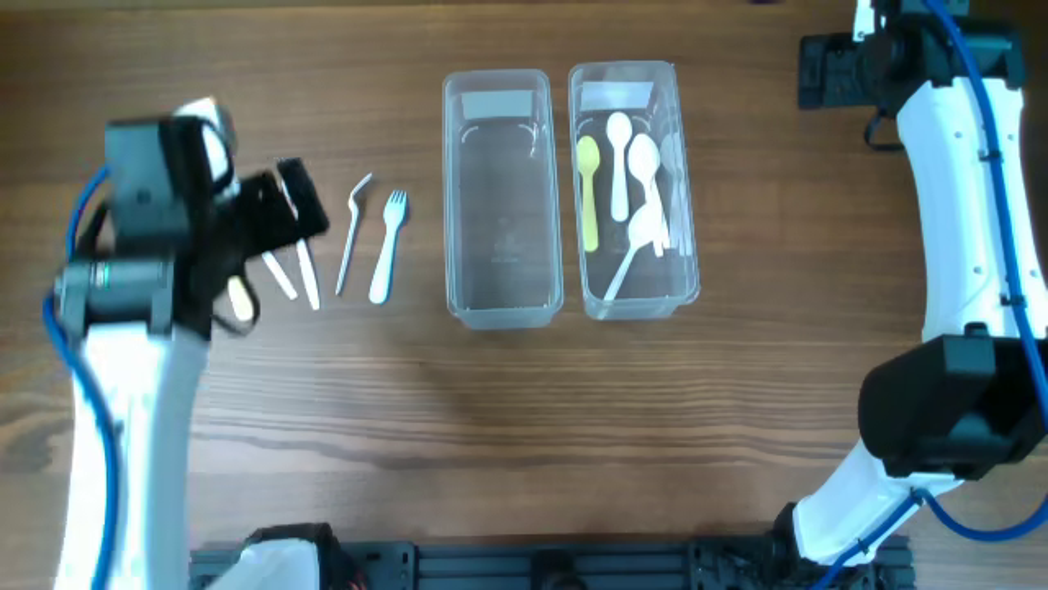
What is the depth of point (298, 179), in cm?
62.2
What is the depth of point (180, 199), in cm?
47.5
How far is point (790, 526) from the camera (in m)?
0.700
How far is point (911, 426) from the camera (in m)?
0.467
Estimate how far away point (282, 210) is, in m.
0.603
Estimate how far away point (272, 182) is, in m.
0.596
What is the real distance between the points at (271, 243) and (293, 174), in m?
0.060
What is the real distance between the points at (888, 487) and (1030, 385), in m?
0.120
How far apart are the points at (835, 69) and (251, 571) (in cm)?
67.3
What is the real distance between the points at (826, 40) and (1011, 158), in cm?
25.7
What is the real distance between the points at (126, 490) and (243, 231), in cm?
22.5
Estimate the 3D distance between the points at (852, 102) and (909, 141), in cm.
18.3
